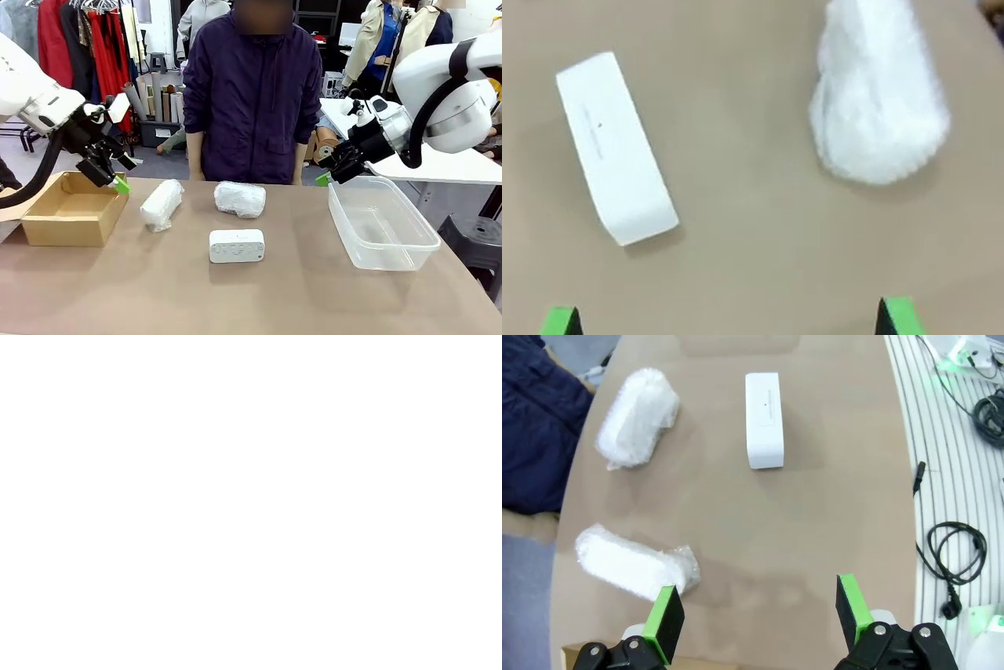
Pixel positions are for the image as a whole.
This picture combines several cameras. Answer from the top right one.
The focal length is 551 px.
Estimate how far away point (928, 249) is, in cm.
39.7
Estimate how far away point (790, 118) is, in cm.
45.2
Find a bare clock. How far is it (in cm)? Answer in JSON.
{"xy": [614, 145], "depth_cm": 36.5}
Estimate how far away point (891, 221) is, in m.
0.409
